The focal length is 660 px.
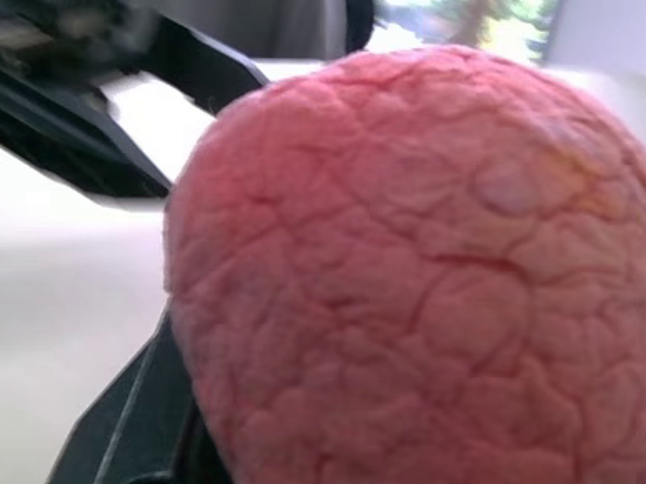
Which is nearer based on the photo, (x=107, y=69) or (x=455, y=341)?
(x=455, y=341)

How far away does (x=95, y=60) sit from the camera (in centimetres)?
20.2

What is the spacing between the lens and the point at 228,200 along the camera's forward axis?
61 mm

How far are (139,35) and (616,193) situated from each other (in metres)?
0.184

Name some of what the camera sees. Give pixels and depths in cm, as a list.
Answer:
- peach (437, 346): 5.4 cm

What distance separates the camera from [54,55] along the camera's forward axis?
7.52 inches

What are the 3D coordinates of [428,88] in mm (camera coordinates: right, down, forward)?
(10, -14, 60)

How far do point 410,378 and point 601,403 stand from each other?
1.7 centimetres

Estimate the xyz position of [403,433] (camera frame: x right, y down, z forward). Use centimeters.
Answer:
(0.7, 1.6, 5.4)

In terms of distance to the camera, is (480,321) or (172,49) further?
(172,49)

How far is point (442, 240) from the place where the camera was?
2.15 inches

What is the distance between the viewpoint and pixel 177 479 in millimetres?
58

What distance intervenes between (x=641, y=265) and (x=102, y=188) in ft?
0.458

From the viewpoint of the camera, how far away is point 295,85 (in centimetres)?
6.4

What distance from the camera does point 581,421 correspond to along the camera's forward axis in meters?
0.054

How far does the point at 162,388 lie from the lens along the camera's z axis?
66mm

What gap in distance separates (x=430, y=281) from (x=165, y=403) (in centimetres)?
2.9
